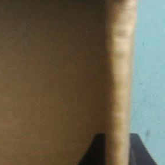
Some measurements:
| est. distance the surface at column 141, row 80 to the surface at column 136, row 40 (cm) | 7 |
| the surface at column 158, row 117 depth (from camera) (cm) | 42 |
| the surface at column 141, row 80 camera depth (cm) | 44 |
